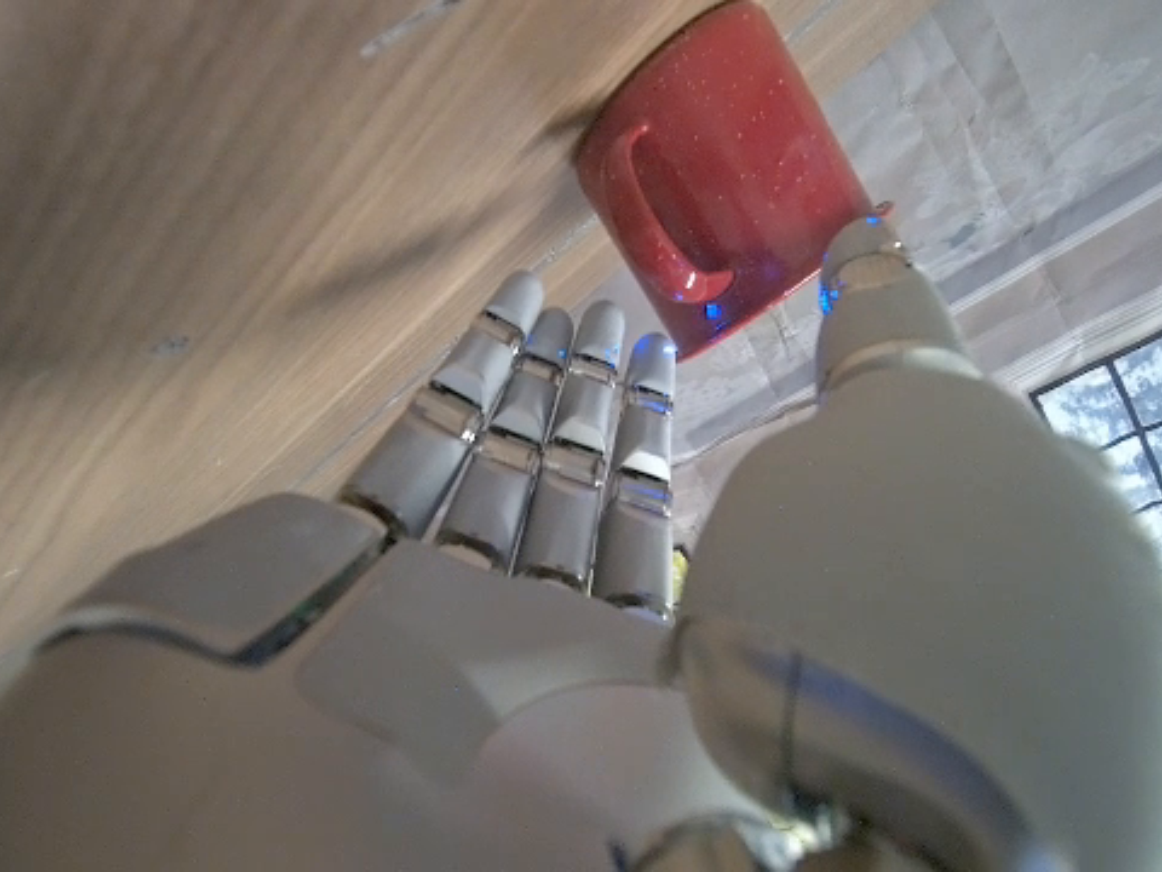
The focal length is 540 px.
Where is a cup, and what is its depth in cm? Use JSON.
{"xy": [722, 170], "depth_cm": 16.6}
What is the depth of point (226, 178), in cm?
9.7
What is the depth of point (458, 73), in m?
0.114
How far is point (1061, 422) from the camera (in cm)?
46.7
